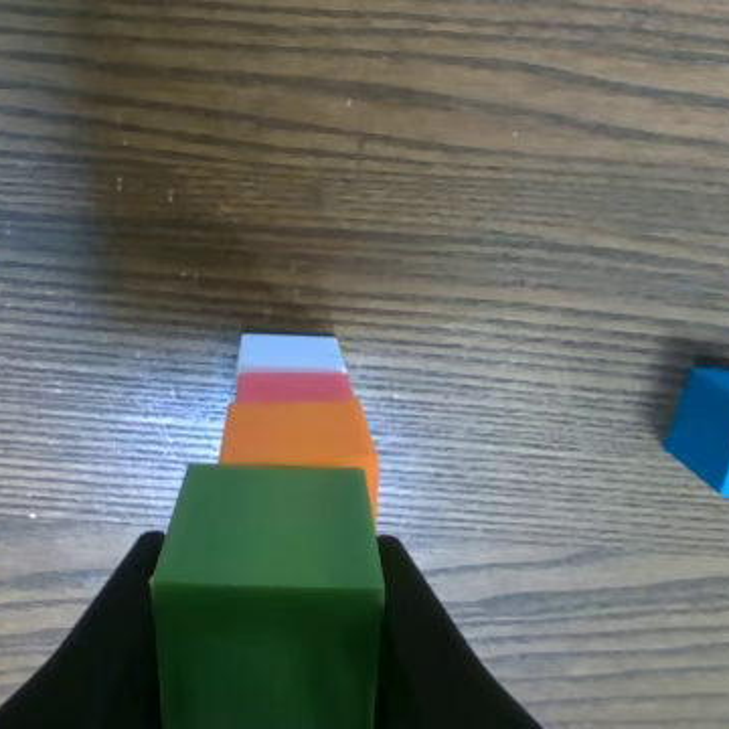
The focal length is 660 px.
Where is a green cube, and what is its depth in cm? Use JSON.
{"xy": [266, 580], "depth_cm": 7.9}
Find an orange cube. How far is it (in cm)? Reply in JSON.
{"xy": [280, 434], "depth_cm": 11.8}
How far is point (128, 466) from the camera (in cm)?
19.2
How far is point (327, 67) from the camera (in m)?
0.158
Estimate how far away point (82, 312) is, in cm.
17.8
